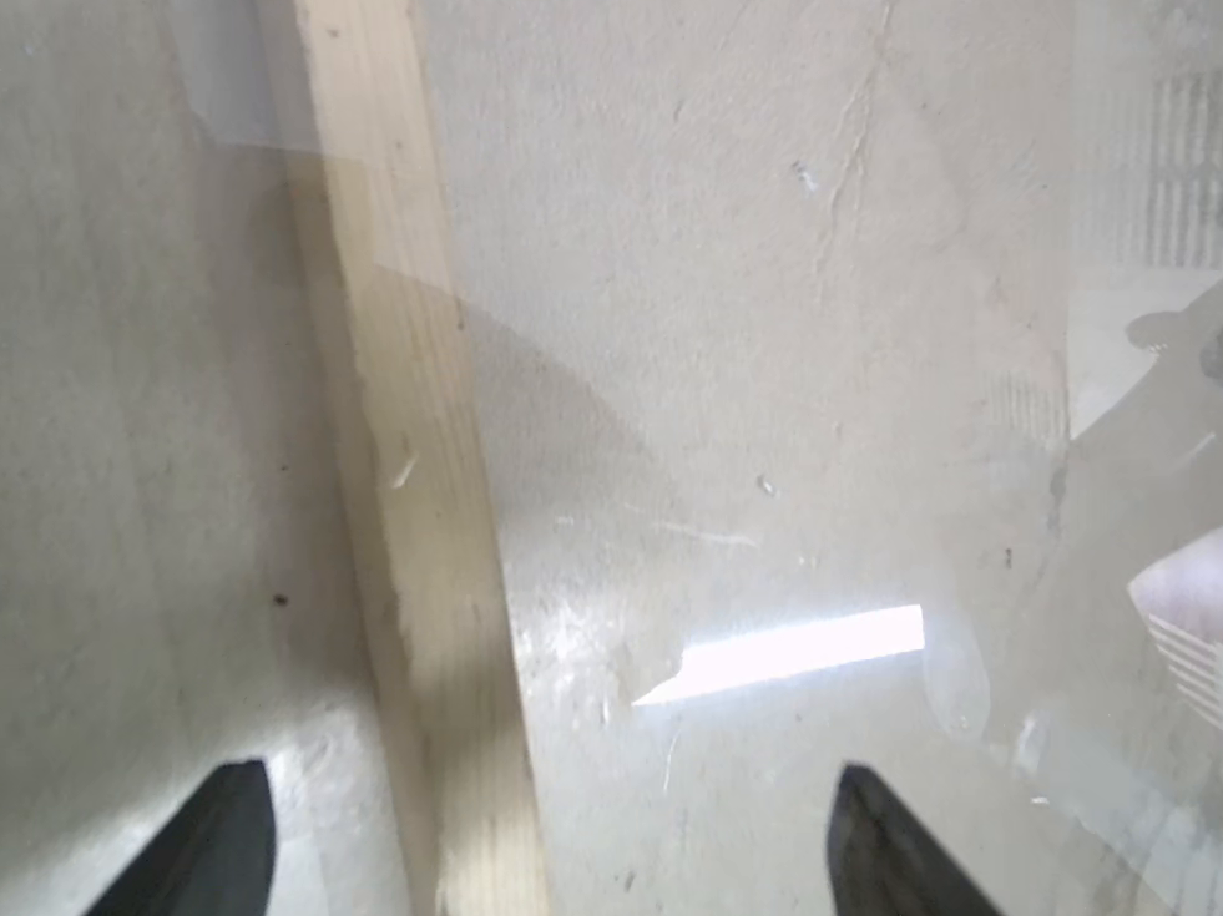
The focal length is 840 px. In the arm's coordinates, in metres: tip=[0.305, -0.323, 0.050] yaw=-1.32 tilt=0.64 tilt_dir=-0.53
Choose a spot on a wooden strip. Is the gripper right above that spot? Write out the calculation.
Wooden strip: at (436, 591)
Spot straight below the gripper: (477, 741)
Error right in the picture ~ -0.005 m
Error up in the picture ~ 0.020 m
Picture right, in the arm's axes = (cos(yaw), sin(yaw)) = (cos(-1.32), sin(-1.32)) = (0.248, -0.969)
Picture up, in the arm's axes = (-sin(yaw), cos(yaw)) = (0.969, 0.248)
Move = error right * picture right + error up * picture up = -0.005 * (0.248, -0.969) + 0.020 * (0.969, 0.248) = (0.018, 0.010) m
Target = tip + move = (0.305, -0.323) + (0.018, 0.010) = (0.323, -0.313) m
Length of the move = sqrt(0.018**2 + 0.010**2) = 0.021 m
Lined up (within 0.02 m)? 0.021 >= 0.02, so no
